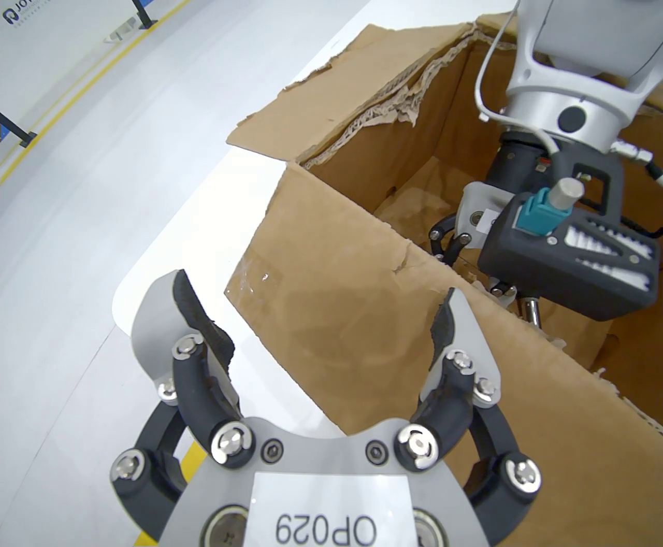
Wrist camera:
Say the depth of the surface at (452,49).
0.23 m
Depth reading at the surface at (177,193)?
1.23 m
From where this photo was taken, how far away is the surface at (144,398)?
0.94 m
